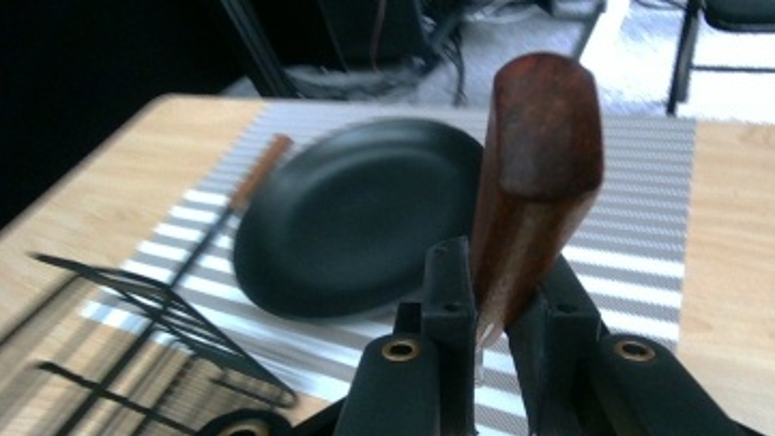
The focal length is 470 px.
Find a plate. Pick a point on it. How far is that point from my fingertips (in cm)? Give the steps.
Where the fingertips would meet: at (480, 284), depth: about 11.2 cm
Plate: at (355, 220), depth: about 37.5 cm
Ahead = object depth - fingertip depth = 37.5 - 11.2 = 26.3 cm
Right of the fingertips: about -8.0 cm
Down from the fingertips: about -3.6 cm
Total distance = sqrt(ahead^2 + right^2 + down^2) = sqrt(26.3^2 + (-8.0)^2 + (-3.6)^2) = 27.7 cm
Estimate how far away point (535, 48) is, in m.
1.532
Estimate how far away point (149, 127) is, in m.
0.580
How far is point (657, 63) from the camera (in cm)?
133.2
